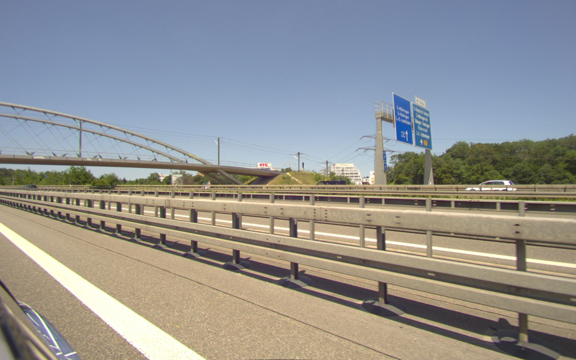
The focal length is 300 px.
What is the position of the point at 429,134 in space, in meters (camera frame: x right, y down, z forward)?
(17.38, -5.11, 35.72)

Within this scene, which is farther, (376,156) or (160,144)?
(160,144)

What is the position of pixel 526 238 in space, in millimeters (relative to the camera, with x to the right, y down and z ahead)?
(2077, 500, 2564)

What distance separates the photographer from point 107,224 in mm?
11089

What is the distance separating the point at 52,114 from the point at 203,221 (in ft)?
178

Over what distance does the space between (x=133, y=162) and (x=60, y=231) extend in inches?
2112

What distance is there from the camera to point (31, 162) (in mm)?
48908

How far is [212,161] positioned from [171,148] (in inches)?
376

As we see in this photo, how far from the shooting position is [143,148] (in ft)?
227

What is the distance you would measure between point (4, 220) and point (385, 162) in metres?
26.5

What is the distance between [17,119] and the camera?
55620 millimetres

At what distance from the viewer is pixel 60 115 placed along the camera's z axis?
169 feet

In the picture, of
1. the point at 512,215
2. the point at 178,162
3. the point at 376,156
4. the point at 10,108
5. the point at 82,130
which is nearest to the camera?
the point at 512,215

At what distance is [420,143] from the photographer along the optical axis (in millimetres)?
33464

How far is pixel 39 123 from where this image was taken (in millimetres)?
57966

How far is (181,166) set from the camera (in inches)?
2530

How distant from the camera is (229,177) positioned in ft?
240

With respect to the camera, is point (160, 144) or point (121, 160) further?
point (160, 144)

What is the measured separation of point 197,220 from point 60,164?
56.2 metres

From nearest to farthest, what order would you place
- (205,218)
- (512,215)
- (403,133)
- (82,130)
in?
(512,215) < (205,218) < (403,133) < (82,130)

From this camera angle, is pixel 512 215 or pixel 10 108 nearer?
pixel 512 215

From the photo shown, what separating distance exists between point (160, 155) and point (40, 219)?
61.6 meters

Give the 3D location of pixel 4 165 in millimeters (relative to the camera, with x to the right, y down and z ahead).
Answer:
(-50019, -2413, 53705)
